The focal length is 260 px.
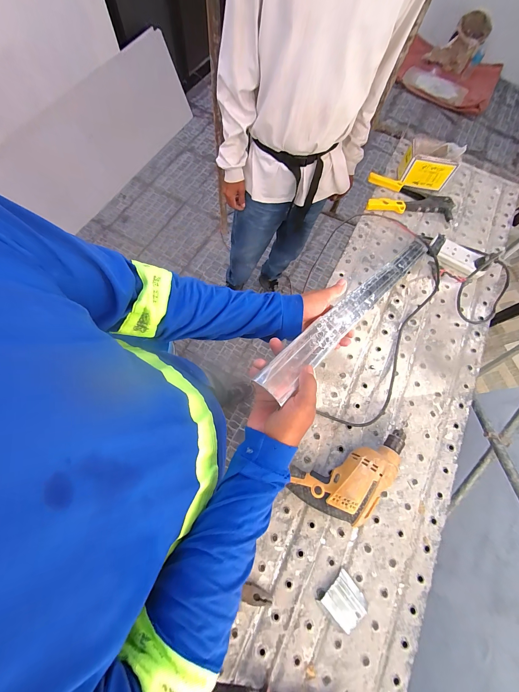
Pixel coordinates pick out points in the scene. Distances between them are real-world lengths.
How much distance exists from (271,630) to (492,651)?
52.9 cm

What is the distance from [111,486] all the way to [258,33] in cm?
89.4

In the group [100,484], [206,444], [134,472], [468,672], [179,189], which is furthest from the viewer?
[179,189]

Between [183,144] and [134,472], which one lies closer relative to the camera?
[134,472]

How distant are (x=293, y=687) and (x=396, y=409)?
498 mm

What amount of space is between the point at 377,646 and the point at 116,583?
514mm

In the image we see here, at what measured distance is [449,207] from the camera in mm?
755

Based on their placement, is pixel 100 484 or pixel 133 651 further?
pixel 133 651

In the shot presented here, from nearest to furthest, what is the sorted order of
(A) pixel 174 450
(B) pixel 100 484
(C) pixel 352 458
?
(B) pixel 100 484
(A) pixel 174 450
(C) pixel 352 458

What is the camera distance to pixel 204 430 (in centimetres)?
32.0

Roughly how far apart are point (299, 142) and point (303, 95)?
10.0 centimetres

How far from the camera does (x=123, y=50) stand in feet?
5.009

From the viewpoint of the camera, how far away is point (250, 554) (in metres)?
0.280

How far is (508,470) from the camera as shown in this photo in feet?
1.643

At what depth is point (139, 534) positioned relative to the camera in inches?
8.32

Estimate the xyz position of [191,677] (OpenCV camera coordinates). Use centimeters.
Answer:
(-5.9, 28.4, 22.1)

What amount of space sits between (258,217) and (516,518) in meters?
1.163

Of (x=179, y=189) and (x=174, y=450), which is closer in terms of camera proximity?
(x=174, y=450)

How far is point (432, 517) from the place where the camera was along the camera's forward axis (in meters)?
0.502

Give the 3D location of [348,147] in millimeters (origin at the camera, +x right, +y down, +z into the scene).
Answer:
(306, -684, 892)

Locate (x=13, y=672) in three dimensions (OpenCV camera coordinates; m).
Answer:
(-0.121, 0.161, 0.127)

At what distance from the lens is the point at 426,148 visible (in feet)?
2.492

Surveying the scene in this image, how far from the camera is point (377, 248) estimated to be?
28.61 inches
